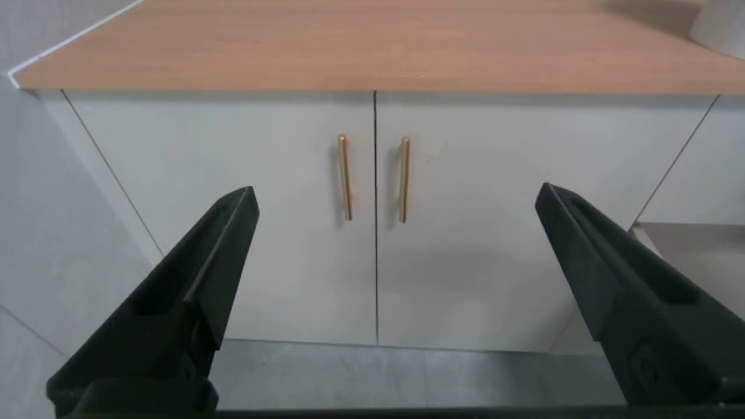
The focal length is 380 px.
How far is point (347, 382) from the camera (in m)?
1.00
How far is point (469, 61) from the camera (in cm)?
48.6
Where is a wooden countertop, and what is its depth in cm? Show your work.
Position in the image: (385, 42)
Opposite edges: (62, 47), (700, 47)
Span in the image = 700 - 62 = 638 px
Real span ≈ 90.0 cm
Depth = focal length * real span / span in the image = 380 * 90.0 / 638 = 53.6 cm
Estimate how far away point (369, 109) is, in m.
0.49
